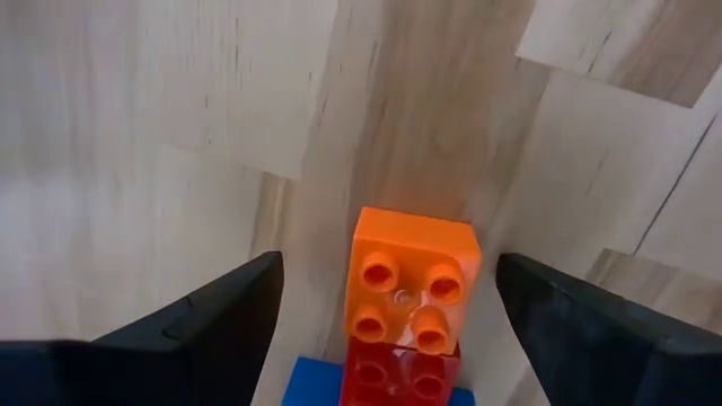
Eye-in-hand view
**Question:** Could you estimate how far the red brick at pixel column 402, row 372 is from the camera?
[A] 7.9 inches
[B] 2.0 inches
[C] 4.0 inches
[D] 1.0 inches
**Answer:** C

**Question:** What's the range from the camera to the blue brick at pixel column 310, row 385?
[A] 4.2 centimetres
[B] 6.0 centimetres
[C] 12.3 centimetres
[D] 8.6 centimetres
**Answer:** C

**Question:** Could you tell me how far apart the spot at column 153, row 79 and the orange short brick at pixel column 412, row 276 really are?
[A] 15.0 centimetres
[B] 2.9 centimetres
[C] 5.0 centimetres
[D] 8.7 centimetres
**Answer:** D

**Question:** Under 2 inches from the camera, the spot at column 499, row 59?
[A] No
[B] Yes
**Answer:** A

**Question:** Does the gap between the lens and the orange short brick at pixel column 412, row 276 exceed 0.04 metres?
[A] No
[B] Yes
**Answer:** B

